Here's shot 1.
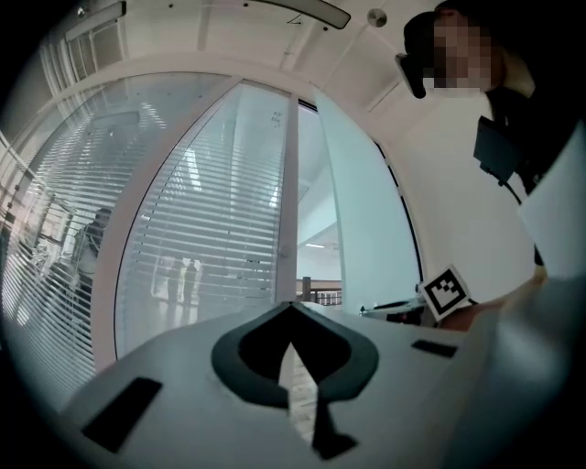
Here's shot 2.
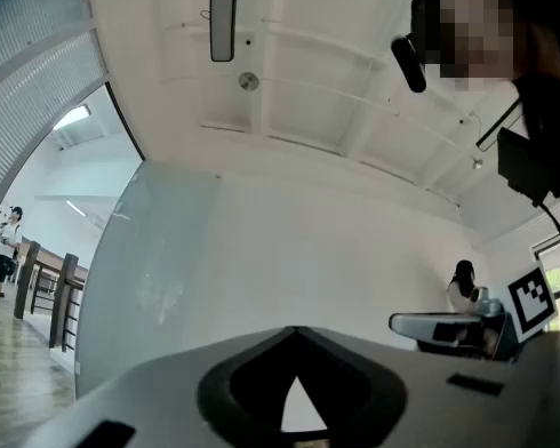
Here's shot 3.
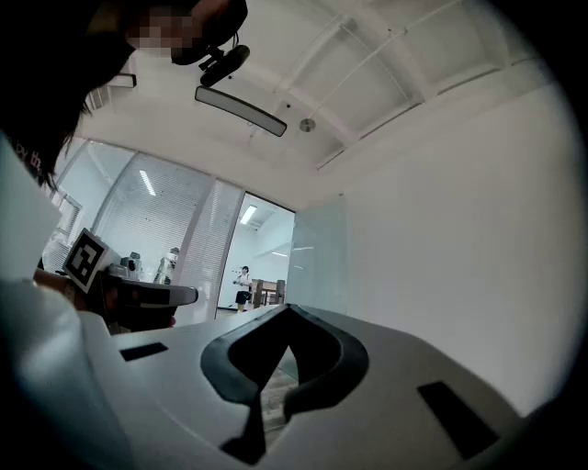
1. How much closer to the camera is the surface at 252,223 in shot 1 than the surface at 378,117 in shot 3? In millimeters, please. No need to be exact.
1330 millimeters
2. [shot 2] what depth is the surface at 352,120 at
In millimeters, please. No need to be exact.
Roughly 2243 millimeters
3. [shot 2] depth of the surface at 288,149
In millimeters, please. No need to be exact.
Roughly 2563 millimeters
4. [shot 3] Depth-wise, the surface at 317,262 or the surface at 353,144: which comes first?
The surface at 317,262
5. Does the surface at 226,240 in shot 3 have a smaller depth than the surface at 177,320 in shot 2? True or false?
False
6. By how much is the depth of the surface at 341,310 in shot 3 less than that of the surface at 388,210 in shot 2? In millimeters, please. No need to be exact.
634 millimeters
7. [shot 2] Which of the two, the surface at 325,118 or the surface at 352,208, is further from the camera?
The surface at 325,118
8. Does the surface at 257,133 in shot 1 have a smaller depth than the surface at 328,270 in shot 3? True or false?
True
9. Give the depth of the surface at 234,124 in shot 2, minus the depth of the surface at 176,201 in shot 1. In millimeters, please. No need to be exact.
2396 millimeters
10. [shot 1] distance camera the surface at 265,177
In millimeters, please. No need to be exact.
Roughly 444 millimeters
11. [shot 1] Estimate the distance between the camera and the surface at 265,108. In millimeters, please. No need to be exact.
Roughly 597 millimeters
